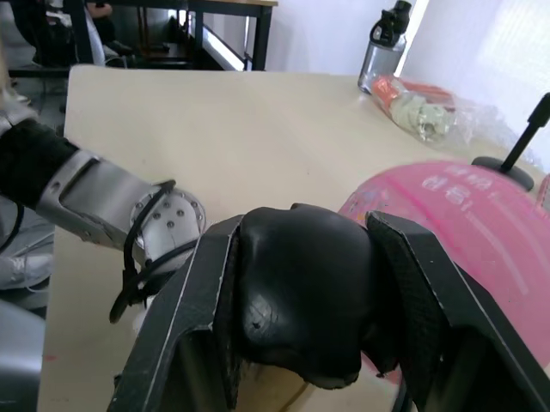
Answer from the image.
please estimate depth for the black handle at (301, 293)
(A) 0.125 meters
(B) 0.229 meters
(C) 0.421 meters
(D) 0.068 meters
D
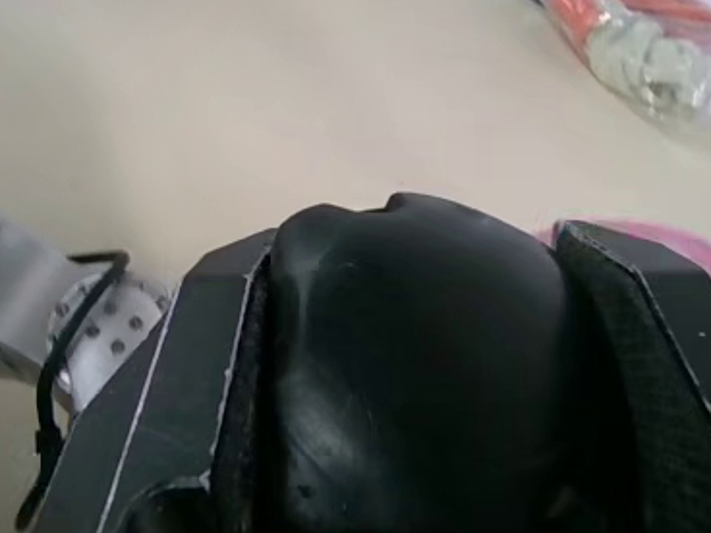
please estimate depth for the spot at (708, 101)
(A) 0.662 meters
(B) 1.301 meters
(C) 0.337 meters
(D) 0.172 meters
A
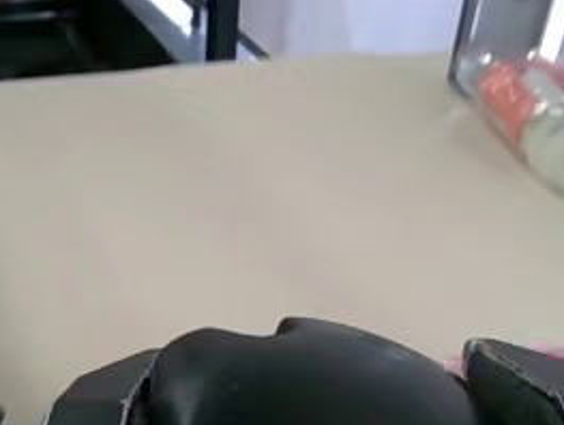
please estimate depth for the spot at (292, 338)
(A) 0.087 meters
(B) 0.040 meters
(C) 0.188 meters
A
